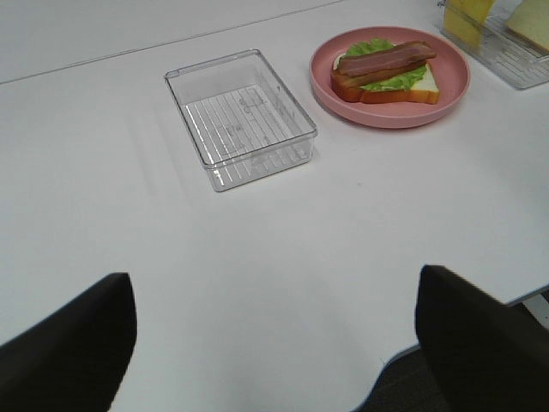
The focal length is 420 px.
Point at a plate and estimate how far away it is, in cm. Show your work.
Location: (450, 68)
Edge pixels: (310, 77), (469, 77)
Apparent size = 469 - 310 = 159 px
Actual size ≈ 20.4 cm
Depth = focal length * actual size / apparent size = 420 * 20.4 / 159 = 53.9 cm
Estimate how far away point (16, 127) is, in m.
0.56
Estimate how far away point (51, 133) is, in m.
0.55
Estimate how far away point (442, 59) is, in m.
0.60
